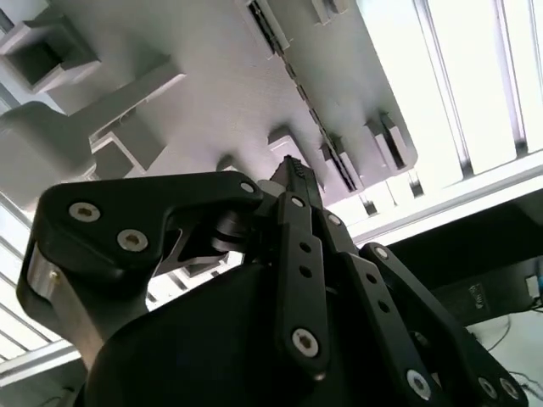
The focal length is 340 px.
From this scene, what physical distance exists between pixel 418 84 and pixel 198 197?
0.193 meters

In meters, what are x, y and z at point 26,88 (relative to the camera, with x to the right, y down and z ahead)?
(-0.142, -0.066, 0.194)

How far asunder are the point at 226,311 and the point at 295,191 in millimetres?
74

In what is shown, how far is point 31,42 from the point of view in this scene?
195 mm

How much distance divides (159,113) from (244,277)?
0.616 ft

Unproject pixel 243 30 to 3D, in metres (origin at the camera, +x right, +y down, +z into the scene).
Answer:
(-0.017, -0.106, 0.208)

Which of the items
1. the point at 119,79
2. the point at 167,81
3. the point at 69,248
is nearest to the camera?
the point at 69,248

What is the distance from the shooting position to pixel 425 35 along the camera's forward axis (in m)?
0.211

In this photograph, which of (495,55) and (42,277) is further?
(495,55)

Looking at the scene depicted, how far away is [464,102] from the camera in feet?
0.760

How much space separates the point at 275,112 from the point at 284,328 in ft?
0.623

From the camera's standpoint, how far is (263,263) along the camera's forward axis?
0.324 feet

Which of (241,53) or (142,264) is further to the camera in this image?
(241,53)

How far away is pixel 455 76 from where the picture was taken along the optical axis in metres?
0.223

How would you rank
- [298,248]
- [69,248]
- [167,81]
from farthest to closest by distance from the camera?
[167,81] → [298,248] → [69,248]

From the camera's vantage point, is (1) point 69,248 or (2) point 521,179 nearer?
(1) point 69,248

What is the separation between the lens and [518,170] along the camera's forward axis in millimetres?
257

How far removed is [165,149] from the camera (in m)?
0.252

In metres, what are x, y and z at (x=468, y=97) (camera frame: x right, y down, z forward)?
(0.137, -0.071, 0.230)

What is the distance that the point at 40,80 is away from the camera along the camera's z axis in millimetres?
193

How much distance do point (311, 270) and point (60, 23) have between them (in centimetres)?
21.9

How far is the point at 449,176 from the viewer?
10.36 inches
